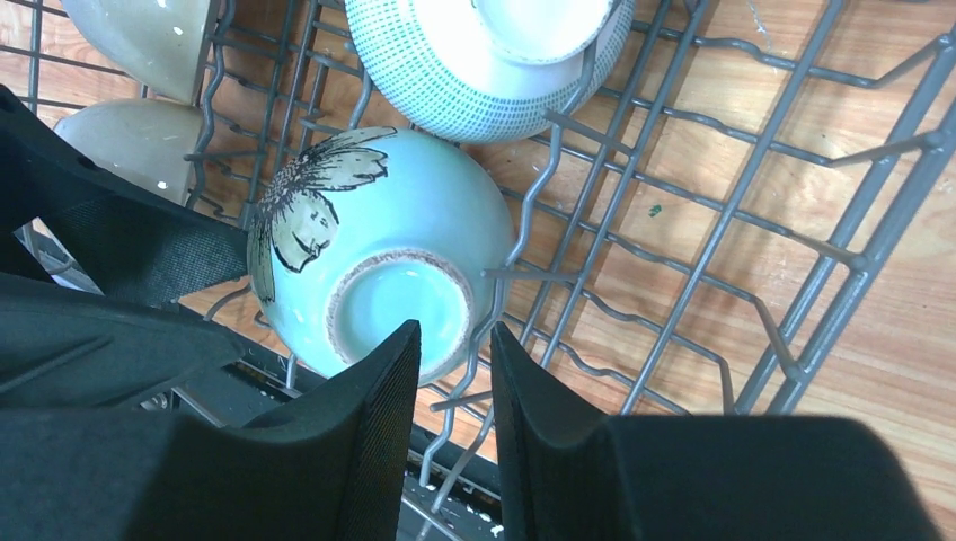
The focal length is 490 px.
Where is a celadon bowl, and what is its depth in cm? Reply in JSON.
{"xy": [383, 228], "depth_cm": 16.7}
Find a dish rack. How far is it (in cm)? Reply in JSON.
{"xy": [290, 55], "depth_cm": 29.2}
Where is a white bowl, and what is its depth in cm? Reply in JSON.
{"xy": [148, 33], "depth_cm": 22.3}
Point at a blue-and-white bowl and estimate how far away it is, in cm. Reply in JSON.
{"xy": [472, 61], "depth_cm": 15.4}
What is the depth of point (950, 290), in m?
0.174
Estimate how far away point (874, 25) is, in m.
0.174
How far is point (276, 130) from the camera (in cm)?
30.3
